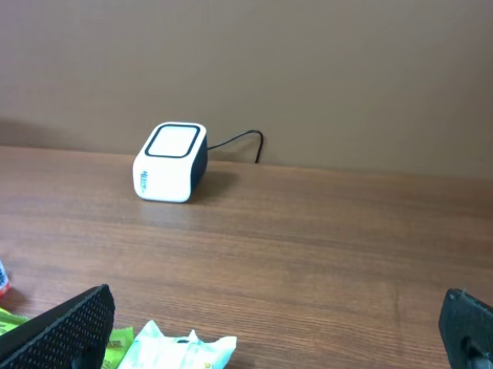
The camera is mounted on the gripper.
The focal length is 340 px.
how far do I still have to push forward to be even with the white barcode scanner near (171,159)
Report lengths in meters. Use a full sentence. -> The along-axis distance from the fingertips to the white barcode scanner near (171,159) works out to 0.385 m.
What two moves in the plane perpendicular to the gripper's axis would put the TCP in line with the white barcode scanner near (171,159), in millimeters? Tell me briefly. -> Move 155 mm left and 107 mm down.
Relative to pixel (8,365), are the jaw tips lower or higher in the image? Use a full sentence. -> The jaw tips are higher in the image.
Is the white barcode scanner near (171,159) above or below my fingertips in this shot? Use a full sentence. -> The white barcode scanner near (171,159) appears above the fingertips in the shot.
